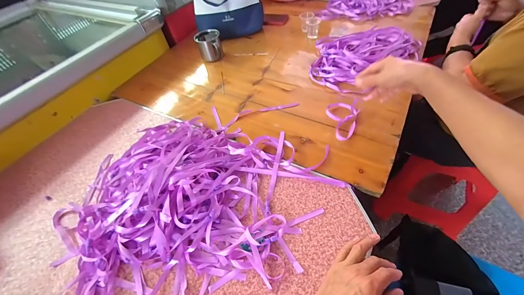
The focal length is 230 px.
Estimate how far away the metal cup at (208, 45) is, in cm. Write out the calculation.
Endpoints: (205, 29), (211, 62)
Real span ≈ 11.3 cm
Apparent span = √((211 - 205)² + (62 - 29)²) = 34 px
Depth = focal length · real span / apparent span = 230 · 11.3 / 34 = 76.4 cm
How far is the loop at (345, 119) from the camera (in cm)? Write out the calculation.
Endpoints: (342, 102), (342, 141)
Real span ≈ 9.1 cm
Apparent span = 141 - 102 = 39 px
Depth = focal length · real span / apparent span = 230 · 9.1 / 39 = 53.7 cm
